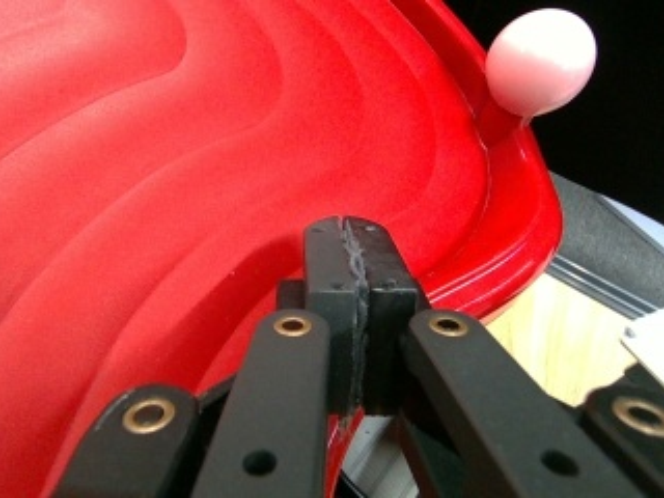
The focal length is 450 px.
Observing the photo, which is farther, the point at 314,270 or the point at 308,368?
the point at 314,270

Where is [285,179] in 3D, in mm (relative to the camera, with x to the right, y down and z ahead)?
(-12, -18, 117)

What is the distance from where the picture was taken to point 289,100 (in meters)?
0.125

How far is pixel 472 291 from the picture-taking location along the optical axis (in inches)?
4.56

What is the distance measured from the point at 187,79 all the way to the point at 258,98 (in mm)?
19

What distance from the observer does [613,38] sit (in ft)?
3.234

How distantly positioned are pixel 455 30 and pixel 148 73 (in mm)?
111

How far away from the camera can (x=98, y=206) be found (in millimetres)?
91

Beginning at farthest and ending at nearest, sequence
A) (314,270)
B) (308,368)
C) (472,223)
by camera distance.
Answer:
(472,223) → (314,270) → (308,368)

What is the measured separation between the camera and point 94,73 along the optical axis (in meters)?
0.096

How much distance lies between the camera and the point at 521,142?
15.9cm

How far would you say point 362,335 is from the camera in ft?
0.274

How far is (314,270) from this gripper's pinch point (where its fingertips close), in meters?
0.030

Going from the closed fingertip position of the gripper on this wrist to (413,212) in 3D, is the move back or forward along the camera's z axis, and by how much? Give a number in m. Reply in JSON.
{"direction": "forward", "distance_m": 0.026}

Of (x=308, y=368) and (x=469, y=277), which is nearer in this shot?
(x=308, y=368)

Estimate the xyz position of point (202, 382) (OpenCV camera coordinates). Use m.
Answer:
(-0.026, 0.027, 0.089)

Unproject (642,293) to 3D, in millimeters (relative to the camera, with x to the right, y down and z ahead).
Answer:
(917, 133, 1403)

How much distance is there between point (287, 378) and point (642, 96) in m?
1.283

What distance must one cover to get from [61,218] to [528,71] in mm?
136

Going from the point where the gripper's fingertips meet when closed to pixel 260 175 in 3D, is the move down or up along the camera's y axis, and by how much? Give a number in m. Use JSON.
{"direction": "up", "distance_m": 0.026}

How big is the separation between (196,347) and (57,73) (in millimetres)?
66

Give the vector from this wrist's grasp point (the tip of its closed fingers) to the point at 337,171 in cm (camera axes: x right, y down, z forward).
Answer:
(0.1, -2.9, 1.4)

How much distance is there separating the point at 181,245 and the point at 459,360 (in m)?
0.062

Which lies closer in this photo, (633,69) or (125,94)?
(125,94)

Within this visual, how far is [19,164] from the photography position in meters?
0.084

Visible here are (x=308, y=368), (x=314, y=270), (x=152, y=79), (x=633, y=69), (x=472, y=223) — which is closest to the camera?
(x=308, y=368)

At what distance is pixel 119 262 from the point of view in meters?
0.089
